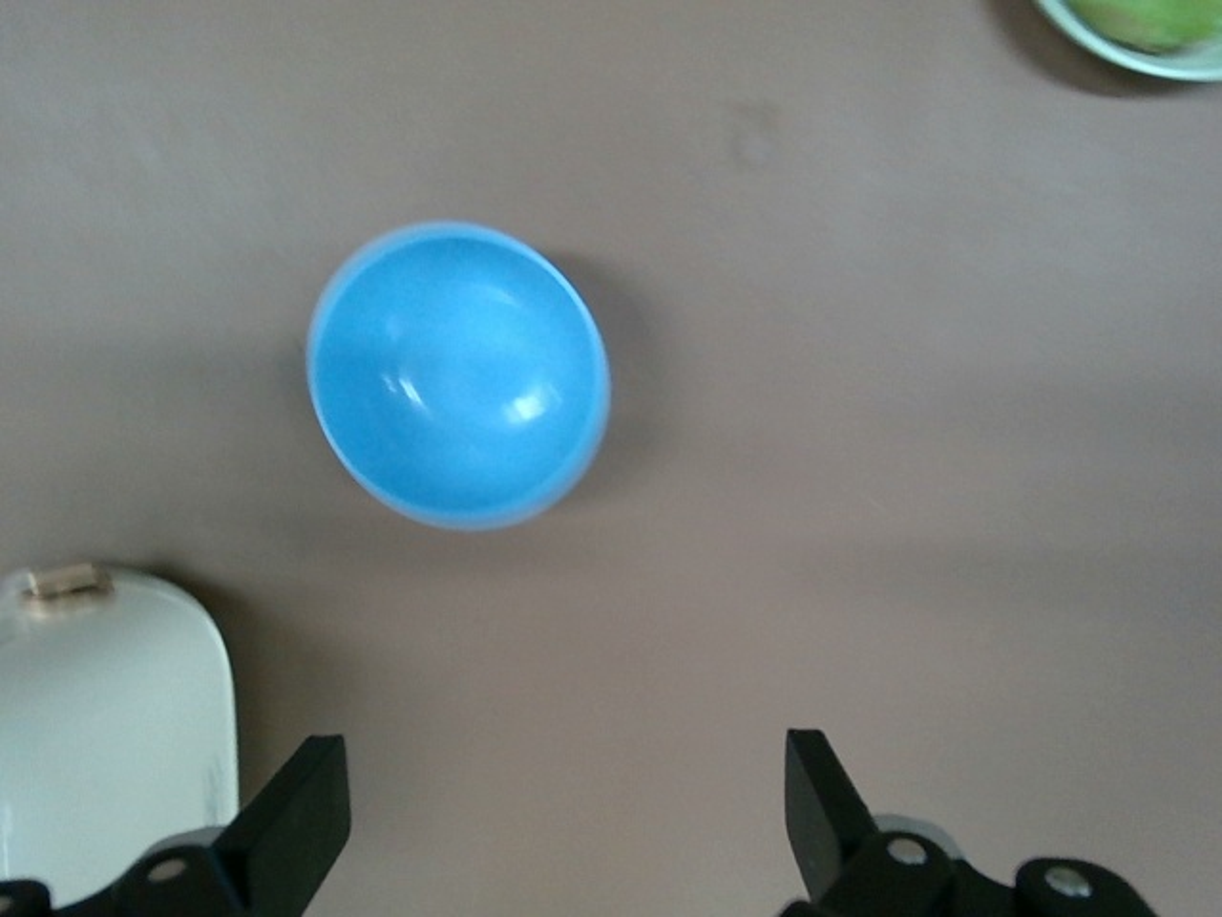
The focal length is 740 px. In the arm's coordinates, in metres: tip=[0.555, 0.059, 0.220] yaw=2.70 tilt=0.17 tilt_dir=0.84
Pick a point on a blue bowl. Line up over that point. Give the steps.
Blue bowl: pixel (461, 381)
Going straight down, the gripper lands at: (618, 471)
Offset right in the picture: about -0.079 m
Offset up in the picture: about 0.052 m
Picture right, in the arm's axes = (cos(yaw), sin(yaw)) = (cos(2.70), sin(2.70)) = (-0.904, 0.427)
Picture up, in the arm's axes = (-sin(yaw), cos(yaw)) = (-0.427, -0.904)
Move = offset right * picture right + offset up * picture up = -0.079 * (-0.904, 0.427) + 0.052 * (-0.427, -0.904) = (0.049, -0.081) m
Goal = tip + move = (0.555, 0.059) + (0.049, -0.081) = (0.604, -0.022) m
Length of the move = sqrt(0.049^2 + (-0.081)^2) = 0.095 m
Already lined up (within 0.02 m)? 0.095 >= 0.02, so no
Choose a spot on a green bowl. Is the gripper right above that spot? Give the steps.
Green bowl: pixel (1177, 62)
Going straight down, the gripper lands at: (618, 471)
Offset right in the picture: about 0.255 m
Offset up in the picture: about 0.189 m
Picture right, in the arm's axes = (cos(yaw), sin(yaw)) = (cos(2.70), sin(2.70)) = (-0.904, 0.427)
Picture up, in the arm's axes = (-sin(yaw), cos(yaw)) = (-0.427, -0.904)
Move = offset right * picture right + offset up * picture up = 0.255 * (-0.904, 0.427) + 0.189 * (-0.427, -0.904) = (-0.311, -0.062) m
Goal = tip + move = (0.555, 0.059) + (-0.311, -0.062) = (0.244, -0.003) m
Length of the move = sqrt((-0.311)^2 + (-0.062)^2) = 0.317 m
Lined up (within 0.02 m)? 0.317 >= 0.02, so no
